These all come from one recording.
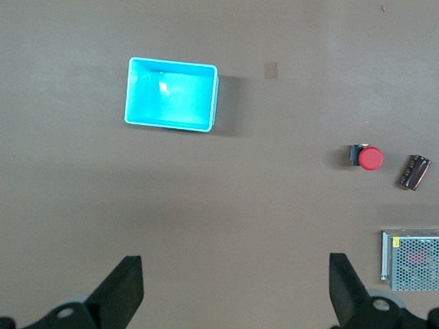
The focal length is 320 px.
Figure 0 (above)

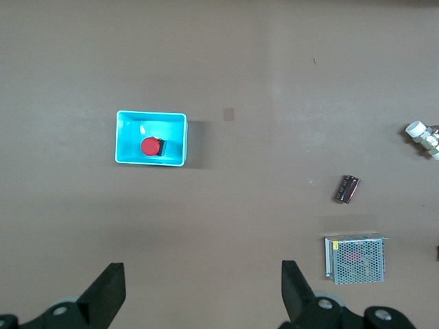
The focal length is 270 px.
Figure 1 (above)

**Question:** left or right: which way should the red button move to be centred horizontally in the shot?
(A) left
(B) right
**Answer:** (B) right

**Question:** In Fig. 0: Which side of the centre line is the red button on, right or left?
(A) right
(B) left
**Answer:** (A) right

